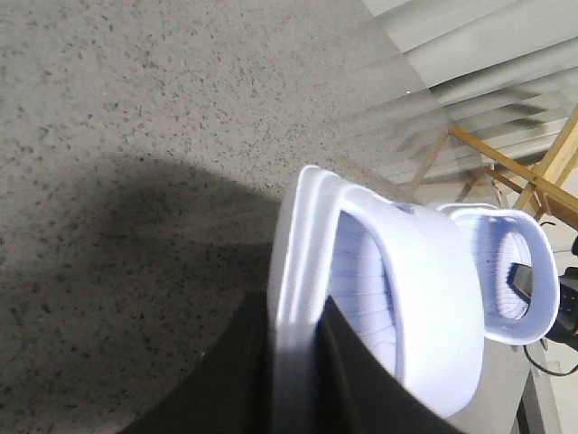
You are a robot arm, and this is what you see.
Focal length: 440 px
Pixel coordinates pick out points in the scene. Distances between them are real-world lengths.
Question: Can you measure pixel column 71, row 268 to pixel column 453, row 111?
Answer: 0.989 metres.

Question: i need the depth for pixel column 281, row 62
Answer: 0.330 metres.

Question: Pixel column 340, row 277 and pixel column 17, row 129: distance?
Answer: 0.128 metres.

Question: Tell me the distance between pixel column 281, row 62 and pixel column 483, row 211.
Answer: 0.182 metres.

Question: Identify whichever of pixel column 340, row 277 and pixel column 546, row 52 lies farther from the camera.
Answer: Pixel column 546, row 52.

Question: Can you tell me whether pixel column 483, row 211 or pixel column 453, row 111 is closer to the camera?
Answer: Pixel column 483, row 211.

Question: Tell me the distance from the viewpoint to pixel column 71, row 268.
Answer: 0.155 metres.

